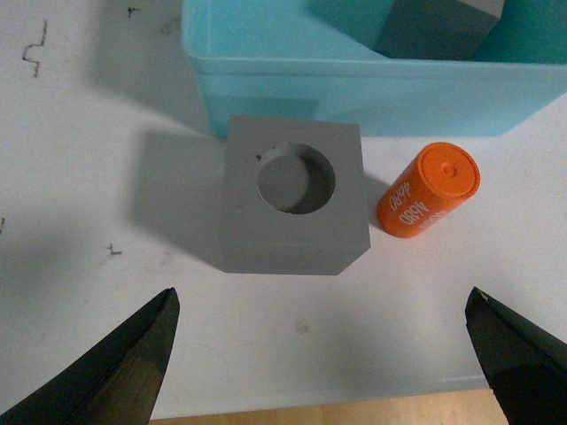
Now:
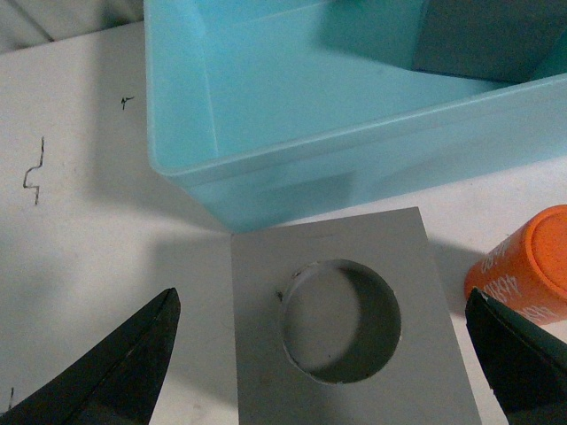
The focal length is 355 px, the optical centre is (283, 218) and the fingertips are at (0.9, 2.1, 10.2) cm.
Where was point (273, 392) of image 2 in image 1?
[245, 213]
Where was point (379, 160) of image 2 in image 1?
[338, 95]
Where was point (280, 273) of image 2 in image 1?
[261, 144]
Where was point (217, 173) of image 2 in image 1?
[227, 67]
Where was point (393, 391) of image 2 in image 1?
[322, 222]
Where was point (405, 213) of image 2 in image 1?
[350, 126]
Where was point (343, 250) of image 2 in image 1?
[306, 139]
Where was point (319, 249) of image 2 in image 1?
[290, 135]
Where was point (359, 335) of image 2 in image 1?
[304, 199]
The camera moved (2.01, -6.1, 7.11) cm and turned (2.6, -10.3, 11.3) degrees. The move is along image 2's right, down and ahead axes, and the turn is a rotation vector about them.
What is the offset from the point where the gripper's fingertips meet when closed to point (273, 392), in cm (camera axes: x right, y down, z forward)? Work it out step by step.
Match in image 1: (245, 213)
Lens distortion: small
With the camera's turn undone = (245, 213) rotated by (-2.6, 10.3, -11.3) degrees = (310, 230)
Disparity in y = 230 - 392 = -162 px
Pixels from centre = 230 - 218 = 12 px
Depth = (focal length * move down - pixels from centre * move ahead) / disparity = (355 * (-6.1) - 12 * 7.11) / (-162) = (-2165.5 - 85.32) / (-162) = -2250.82 / (-162) = 13.9 cm
Right of the camera = (x - centre x) * depth / focal length = (273 - 283) * 13.9 / 355 = -0.4 cm
Down from the camera = (y - centre y) * depth / focal length = (392 - 218) * 13.9 / 355 = 6.8 cm
Offset = (right, down, depth) - fingertips = (-0.4, 6.8, 13.9) - (0.9, 2.1, 10.2) = (-1.3, 4.7, 3.7) cm
Between the fingers? no
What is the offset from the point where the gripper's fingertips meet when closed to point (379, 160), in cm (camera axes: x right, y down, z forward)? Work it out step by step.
Match in image 1: (338, 95)
Lens distortion: small
With the camera's turn undone = (338, 95) rotated by (-2.6, 10.3, -11.3) degrees = (379, 93)
Disparity in y = 93 - 160 = -67 px
Pixels from centre = 93 - 218 = -125 px
Depth = (focal length * move down - pixels from centre * move ahead) / disparity = (355 * (-6.1) - (-125) * 7.11) / (-67) = (-2165.5 - (-888.75)) / (-67) = -1276.75 / (-67) = 19.1 cm
Right of the camera = (x - centre x) * depth / focal length = (379 - 283) * 19.1 / 355 = 5.2 cm
Down from the camera = (y - centre y) * depth / focal length = (160 - 218) * 19.1 / 355 = -3.1 cm
Offset = (right, down, depth) - fingertips = (5.2, -3.1, 19.1) - (0.9, 2.1, 10.2) = (4.3, -5.2, 8.9) cm
Between the fingers? no
